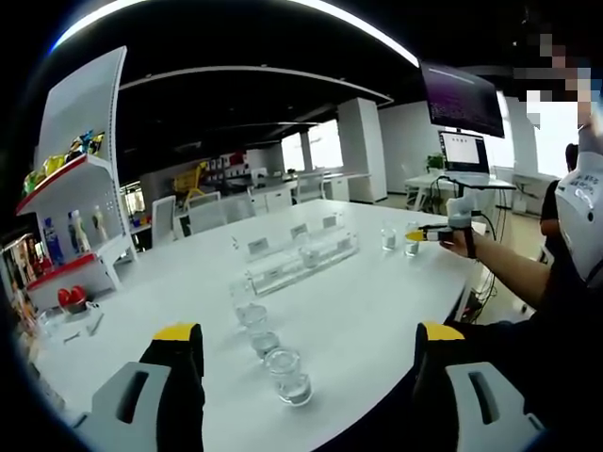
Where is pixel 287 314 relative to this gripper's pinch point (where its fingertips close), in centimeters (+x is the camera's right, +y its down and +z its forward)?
(-3.7, 11.5, 24.6)

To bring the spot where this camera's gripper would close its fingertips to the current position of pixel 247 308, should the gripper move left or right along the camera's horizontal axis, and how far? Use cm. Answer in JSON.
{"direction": "left", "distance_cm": 8.4}

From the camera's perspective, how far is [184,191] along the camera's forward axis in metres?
2.294

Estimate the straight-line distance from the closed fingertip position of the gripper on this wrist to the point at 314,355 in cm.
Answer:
20.2

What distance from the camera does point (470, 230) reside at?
14.40 inches

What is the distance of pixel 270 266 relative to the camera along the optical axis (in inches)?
18.37

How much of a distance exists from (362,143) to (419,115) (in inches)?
73.39

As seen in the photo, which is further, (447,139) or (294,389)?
(447,139)

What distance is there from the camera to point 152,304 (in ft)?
1.341

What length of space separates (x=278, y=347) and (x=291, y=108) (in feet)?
17.309

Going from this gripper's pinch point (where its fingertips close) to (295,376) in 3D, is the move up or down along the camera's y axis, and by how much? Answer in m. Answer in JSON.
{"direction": "down", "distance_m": 0.104}

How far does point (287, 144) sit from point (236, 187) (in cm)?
197.7

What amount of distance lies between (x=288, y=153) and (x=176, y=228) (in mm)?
4402

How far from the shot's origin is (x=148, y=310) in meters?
0.383

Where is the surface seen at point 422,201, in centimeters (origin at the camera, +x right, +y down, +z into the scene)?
(143.5, -35.3, 219.8)

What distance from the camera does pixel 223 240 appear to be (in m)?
0.880

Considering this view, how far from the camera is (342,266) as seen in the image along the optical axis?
0.520 meters

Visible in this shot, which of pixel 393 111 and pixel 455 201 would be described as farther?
pixel 393 111

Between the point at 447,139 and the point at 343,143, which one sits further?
the point at 343,143

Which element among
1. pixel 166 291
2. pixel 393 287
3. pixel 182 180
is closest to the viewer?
pixel 393 287

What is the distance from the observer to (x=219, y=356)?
267 millimetres

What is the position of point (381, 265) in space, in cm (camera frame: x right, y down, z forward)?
(19.3, 9.2, 49.8)

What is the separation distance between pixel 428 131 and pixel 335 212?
4615mm

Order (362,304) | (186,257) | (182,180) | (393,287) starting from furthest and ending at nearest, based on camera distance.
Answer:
(182,180), (186,257), (393,287), (362,304)

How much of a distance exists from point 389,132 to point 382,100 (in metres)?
0.944

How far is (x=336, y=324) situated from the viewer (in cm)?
32.7

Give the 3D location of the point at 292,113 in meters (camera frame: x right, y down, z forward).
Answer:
(-0.415, -3.167, 4.772)
